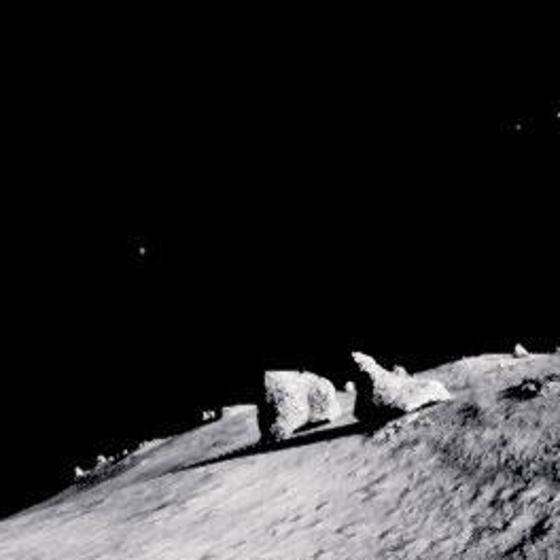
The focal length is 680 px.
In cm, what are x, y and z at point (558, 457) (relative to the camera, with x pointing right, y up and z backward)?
(1309, -874, -3182)

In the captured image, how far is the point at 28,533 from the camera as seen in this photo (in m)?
40.2

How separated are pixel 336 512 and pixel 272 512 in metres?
4.03

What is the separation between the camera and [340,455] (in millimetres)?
44552

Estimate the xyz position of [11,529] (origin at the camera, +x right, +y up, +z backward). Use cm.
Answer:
(-1848, -1749, -4367)

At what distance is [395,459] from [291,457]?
10.5 metres

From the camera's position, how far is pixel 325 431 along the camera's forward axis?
181ft

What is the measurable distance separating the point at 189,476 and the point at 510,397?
24.1 meters

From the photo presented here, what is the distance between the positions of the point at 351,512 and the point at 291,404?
2842cm

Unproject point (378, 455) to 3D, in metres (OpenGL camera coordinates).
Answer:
(6.14, -11.52, -41.99)

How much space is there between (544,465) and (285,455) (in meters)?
22.4

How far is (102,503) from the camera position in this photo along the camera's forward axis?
1848 inches

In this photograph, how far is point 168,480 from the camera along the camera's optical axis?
51218 millimetres

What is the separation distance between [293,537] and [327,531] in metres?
1.58

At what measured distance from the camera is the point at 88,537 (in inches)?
1420

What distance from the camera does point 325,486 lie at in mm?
38010

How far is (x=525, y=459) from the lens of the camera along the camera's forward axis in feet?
109

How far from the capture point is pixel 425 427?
45.5 metres
